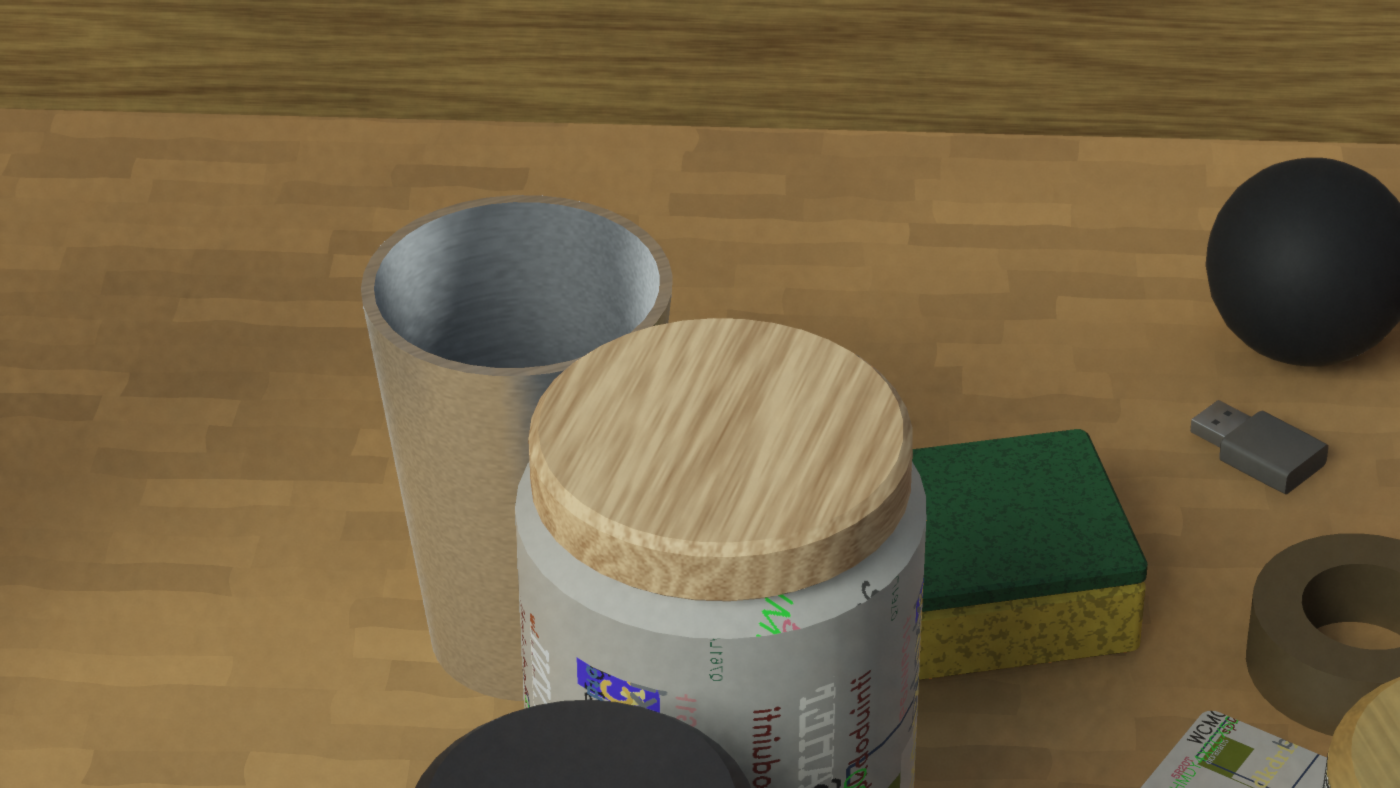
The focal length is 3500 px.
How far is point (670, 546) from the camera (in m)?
0.678
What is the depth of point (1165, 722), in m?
0.847
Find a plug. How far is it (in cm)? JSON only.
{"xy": [1261, 445], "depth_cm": 92.1}
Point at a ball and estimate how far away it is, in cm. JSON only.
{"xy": [1307, 262], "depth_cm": 92.3}
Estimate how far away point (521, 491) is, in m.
0.720
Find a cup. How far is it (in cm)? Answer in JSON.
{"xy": [478, 418], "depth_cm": 79.0}
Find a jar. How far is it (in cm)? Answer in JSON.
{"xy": [730, 548], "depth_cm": 67.7}
